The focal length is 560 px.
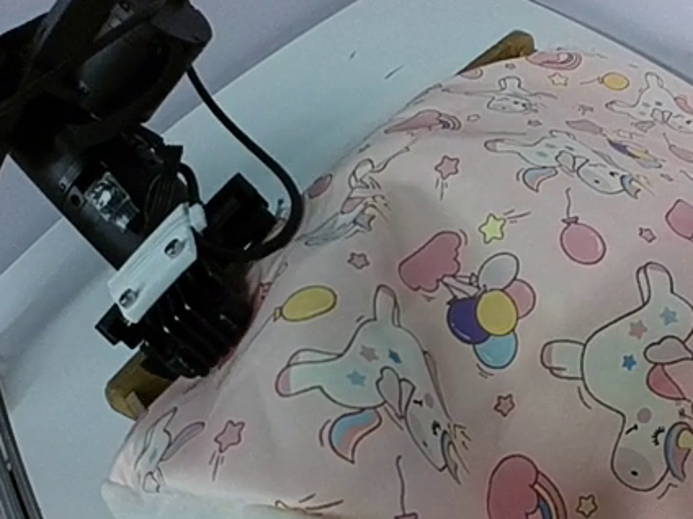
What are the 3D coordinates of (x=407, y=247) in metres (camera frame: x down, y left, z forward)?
(-0.004, -0.021, 0.193)

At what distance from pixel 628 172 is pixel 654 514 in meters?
0.136

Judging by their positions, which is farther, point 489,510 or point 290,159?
point 290,159

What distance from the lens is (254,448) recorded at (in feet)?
0.391

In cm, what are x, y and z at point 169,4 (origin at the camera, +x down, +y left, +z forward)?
(-12.0, 8.3, 23.6)

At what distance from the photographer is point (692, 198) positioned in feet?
0.670

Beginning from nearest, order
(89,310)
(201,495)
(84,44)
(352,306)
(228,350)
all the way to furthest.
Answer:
(201,495) < (352,306) < (228,350) < (84,44) < (89,310)

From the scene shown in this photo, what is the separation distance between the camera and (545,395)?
0.157 meters

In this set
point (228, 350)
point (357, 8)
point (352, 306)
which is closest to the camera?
point (352, 306)

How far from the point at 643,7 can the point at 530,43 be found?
0.654 ft

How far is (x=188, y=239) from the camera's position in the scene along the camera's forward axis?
194mm

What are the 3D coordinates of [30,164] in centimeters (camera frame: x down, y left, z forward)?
(-5.1, 16.1, 25.5)

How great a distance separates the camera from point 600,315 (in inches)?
6.65

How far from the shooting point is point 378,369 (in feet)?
0.455

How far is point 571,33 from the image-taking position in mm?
528

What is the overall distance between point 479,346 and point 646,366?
0.182 feet

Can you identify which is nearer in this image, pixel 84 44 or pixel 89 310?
pixel 84 44

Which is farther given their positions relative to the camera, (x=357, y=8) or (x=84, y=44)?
(x=357, y=8)

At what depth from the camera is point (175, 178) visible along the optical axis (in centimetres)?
26.9

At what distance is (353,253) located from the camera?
17.6cm

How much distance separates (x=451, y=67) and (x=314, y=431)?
1.620ft

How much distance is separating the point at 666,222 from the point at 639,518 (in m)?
0.112

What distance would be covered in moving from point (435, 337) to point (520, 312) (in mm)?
29
